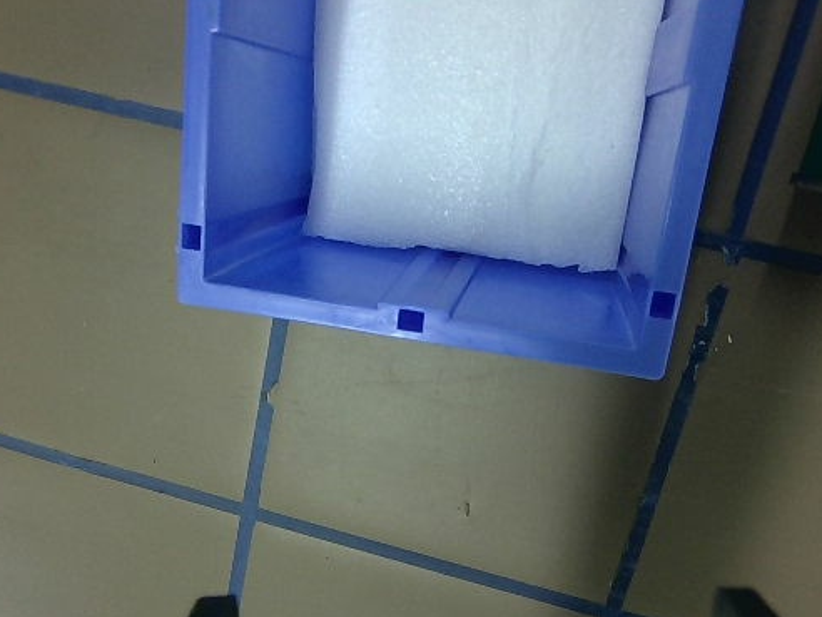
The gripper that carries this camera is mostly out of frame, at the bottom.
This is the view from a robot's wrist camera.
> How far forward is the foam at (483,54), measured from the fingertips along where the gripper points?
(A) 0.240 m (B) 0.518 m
(A) 0.240 m
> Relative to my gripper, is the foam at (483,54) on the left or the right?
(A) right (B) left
(A) right
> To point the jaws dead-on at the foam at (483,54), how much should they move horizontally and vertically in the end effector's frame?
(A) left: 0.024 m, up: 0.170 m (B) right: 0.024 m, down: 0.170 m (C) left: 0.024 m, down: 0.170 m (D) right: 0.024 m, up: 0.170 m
(D) right: 0.024 m, up: 0.170 m
